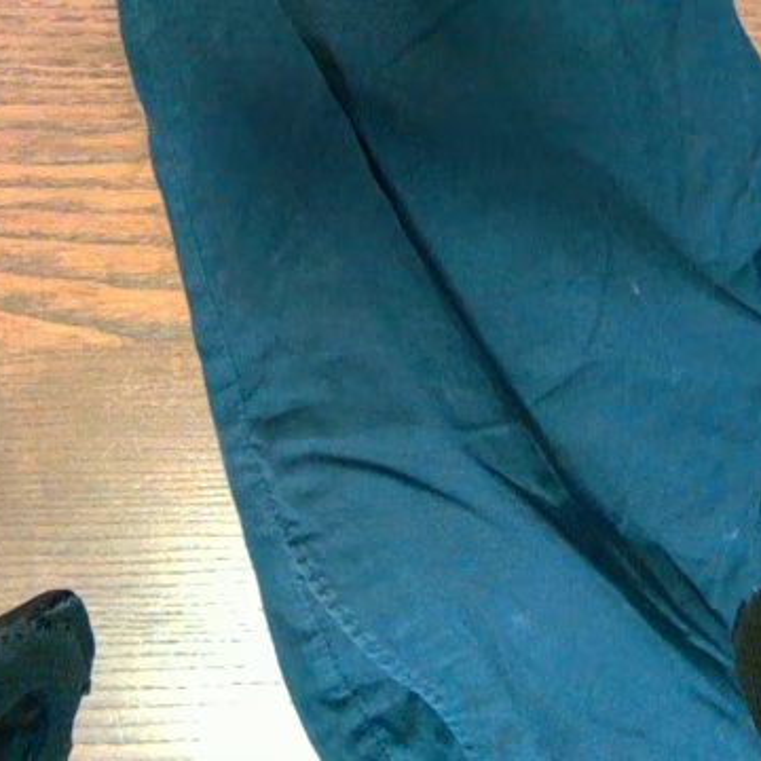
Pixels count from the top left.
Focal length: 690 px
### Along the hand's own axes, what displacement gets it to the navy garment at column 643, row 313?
right 9.4 cm, down 2.7 cm and forward 19.6 cm

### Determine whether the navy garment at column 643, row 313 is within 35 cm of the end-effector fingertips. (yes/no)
yes

